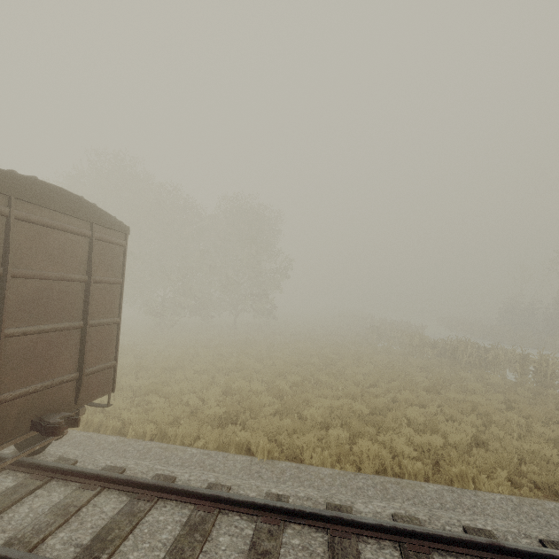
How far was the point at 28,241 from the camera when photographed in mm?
4299

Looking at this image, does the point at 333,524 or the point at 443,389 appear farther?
the point at 443,389

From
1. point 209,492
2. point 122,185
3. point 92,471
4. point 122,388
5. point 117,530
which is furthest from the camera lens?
point 122,185

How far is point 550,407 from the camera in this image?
9.91 metres

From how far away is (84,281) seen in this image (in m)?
5.28

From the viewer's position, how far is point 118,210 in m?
26.4

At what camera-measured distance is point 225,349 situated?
18.6 metres

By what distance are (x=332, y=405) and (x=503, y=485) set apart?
186 inches

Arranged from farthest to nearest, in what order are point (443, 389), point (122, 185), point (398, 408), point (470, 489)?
point (122, 185), point (443, 389), point (398, 408), point (470, 489)

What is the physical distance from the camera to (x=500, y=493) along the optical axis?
5887mm

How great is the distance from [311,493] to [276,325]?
30.6 m

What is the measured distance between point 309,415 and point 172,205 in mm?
21997

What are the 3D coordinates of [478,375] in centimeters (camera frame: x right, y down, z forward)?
(1071, 516, 1531)

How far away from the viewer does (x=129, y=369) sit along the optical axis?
41.4 ft

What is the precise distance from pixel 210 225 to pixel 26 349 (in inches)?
1008

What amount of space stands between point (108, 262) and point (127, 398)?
21.5 feet

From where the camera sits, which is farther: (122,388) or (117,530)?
(122,388)

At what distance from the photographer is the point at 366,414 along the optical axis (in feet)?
30.6

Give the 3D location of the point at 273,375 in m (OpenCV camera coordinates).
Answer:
(-0.30, 4.44, 13.10)

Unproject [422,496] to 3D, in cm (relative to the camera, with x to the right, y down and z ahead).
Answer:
(265, 405, 529)

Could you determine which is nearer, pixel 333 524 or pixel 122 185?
pixel 333 524

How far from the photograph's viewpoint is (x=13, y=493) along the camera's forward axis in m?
4.52

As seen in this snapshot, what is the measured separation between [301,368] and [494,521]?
36.2ft
